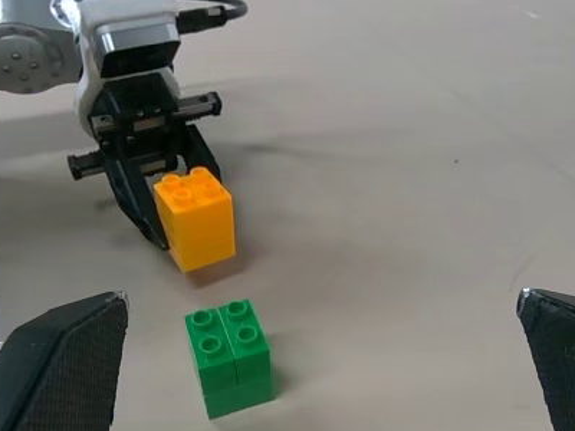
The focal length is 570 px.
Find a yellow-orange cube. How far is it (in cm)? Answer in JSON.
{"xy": [193, 201], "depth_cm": 28.3}
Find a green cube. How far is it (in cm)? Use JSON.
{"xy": [246, 338], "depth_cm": 23.5}
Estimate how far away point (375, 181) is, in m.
0.377
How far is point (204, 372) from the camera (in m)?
0.228
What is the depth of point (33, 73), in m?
0.355
